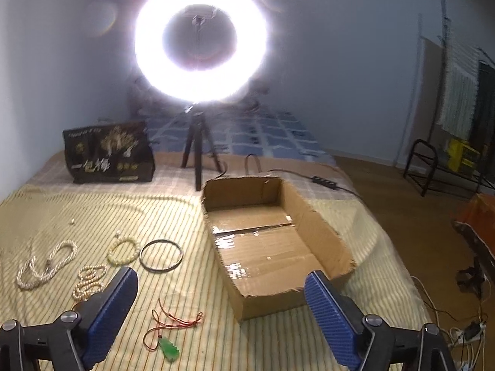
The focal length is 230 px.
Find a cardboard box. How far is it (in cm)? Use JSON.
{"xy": [271, 238], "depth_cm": 39.8}
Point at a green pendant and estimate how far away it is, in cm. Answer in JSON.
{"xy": [172, 352], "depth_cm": 22.8}
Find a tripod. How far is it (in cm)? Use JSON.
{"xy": [199, 128], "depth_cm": 52.0}
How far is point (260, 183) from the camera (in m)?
0.466
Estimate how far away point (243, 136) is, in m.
0.968
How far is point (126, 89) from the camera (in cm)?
113.4
